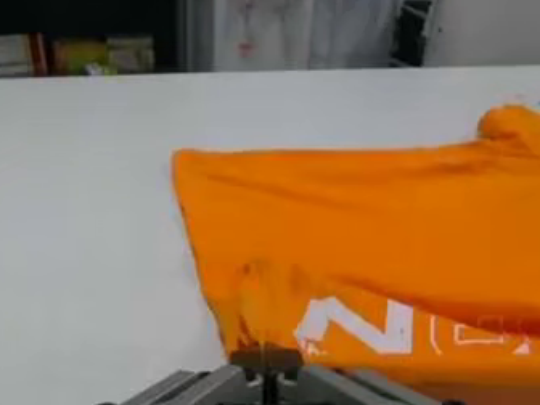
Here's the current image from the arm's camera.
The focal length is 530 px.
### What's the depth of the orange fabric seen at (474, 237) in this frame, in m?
0.400 meters

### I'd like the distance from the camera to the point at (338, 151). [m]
0.505 meters

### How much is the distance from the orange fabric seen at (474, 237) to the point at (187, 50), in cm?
154.0 centimeters

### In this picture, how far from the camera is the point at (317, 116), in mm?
592 millimeters

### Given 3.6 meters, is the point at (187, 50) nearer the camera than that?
Yes

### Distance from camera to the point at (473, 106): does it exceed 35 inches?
No

